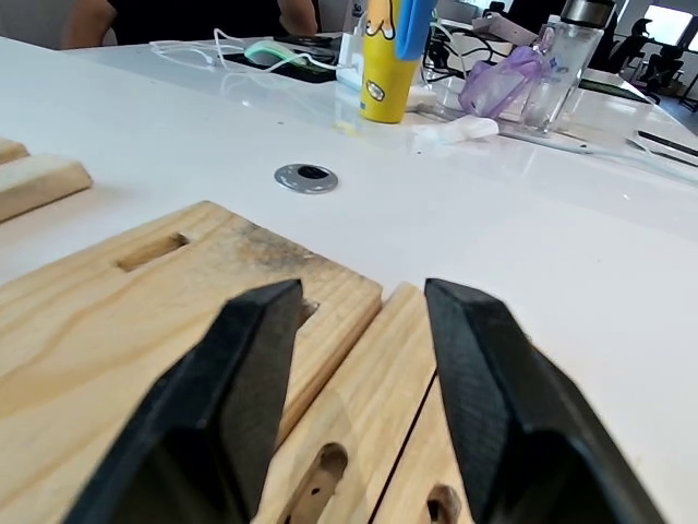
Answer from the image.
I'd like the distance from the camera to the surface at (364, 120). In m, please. Depth: 0.483 metres.
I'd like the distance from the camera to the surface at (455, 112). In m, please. Depth: 0.564 metres.
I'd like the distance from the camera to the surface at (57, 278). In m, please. Depth: 0.146 metres.
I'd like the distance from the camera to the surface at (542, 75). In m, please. Depth: 0.509 metres.
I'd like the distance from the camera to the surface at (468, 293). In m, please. Depth: 0.083 metres.
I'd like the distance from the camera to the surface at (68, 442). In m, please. Depth: 0.099 metres.
